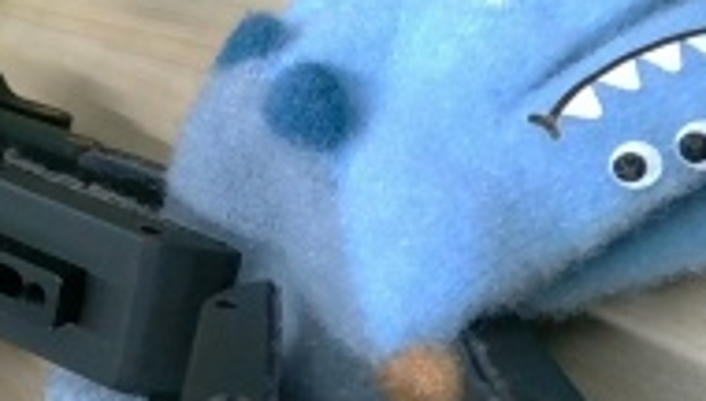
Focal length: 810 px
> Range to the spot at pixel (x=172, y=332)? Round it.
11 centimetres
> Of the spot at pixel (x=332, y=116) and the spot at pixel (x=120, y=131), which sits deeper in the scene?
The spot at pixel (x=120, y=131)
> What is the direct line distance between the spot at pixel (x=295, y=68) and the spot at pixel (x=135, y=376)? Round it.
5 centimetres
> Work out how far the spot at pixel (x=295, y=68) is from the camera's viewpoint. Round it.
12 centimetres
